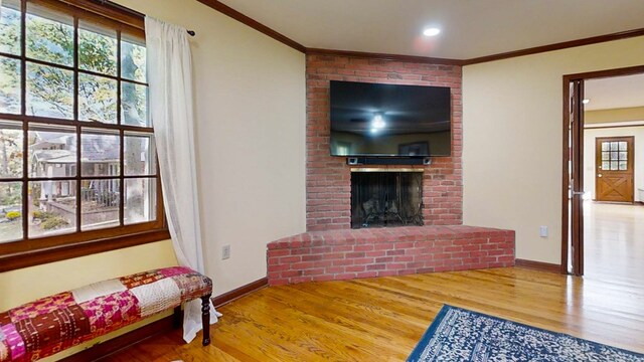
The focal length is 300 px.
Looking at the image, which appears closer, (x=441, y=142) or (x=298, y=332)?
(x=298, y=332)

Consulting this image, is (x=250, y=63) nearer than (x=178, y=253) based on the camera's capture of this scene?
No

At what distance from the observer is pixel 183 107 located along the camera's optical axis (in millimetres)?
2117

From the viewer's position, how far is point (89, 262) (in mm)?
1764

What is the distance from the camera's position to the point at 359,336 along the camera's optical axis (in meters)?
2.04

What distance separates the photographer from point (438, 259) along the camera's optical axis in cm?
332

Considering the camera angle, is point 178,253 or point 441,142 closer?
point 178,253

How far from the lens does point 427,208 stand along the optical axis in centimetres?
370

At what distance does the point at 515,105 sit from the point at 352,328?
3.12m

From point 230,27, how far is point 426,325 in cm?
289

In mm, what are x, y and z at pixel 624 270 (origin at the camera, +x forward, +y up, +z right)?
(3230, -985, 3307)

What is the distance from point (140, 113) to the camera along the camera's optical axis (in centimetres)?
208

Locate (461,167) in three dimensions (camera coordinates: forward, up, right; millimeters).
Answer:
(3770, 173, 1779)

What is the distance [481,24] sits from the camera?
2738mm

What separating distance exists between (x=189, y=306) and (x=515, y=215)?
140 inches

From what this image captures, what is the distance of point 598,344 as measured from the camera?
6.25 feet

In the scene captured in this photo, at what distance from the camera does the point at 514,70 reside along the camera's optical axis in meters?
3.44

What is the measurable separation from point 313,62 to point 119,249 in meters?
2.63

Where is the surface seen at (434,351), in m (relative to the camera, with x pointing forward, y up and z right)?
(1.85, -1.07, 0.70)

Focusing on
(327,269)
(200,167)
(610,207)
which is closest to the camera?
(200,167)

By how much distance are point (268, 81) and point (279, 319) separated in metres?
2.18

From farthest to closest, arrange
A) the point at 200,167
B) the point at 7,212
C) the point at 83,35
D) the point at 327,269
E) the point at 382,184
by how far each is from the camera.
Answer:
1. the point at 382,184
2. the point at 327,269
3. the point at 200,167
4. the point at 83,35
5. the point at 7,212

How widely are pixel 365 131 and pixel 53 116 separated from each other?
8.84 ft
